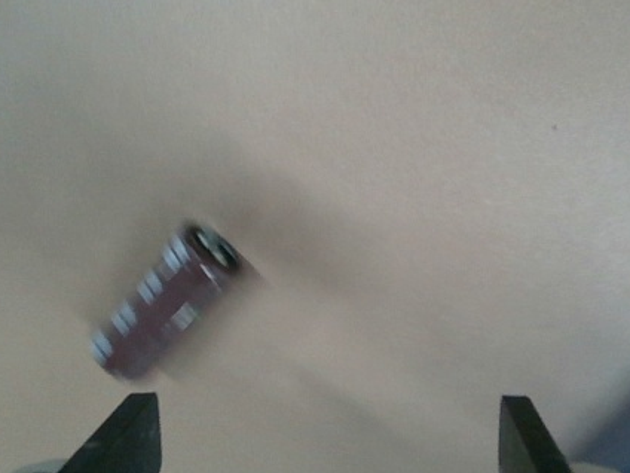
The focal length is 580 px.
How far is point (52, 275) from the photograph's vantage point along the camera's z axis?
0.842 ft

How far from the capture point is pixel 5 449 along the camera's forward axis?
0.28 metres

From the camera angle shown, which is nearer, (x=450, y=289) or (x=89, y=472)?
(x=89, y=472)

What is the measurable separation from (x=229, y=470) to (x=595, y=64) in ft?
0.77

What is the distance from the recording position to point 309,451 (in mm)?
263

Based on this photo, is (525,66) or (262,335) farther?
(262,335)

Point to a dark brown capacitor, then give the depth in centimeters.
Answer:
[164, 302], 22.5 centimeters

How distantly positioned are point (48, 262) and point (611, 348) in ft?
0.80

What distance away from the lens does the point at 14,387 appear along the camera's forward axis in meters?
0.27

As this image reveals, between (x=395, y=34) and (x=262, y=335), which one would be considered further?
(x=262, y=335)

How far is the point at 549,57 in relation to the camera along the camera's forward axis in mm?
215

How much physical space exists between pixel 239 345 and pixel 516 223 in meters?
0.13

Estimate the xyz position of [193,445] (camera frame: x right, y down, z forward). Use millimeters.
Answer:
(-54, 94, 268)

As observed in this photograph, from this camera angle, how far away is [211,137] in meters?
0.24

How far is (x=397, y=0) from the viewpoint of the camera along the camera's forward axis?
0.22 metres

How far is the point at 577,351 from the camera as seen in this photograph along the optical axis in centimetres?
24.1

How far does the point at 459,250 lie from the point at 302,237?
0.07 m

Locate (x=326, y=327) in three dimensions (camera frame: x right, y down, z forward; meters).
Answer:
(0.005, 0.039, 0.250)
